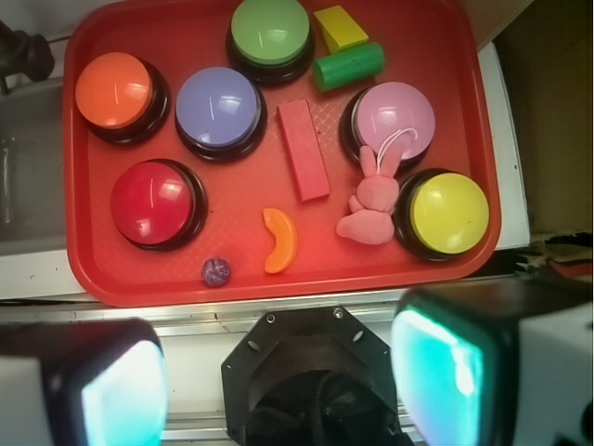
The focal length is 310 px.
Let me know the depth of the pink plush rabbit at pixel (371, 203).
About 0.263 metres.

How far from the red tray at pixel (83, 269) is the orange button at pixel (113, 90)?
About 0.166 metres.

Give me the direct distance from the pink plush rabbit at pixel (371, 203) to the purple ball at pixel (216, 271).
About 0.148 metres.

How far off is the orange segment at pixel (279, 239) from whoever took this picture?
About 0.286 metres.

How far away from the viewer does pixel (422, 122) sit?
About 0.262 metres.

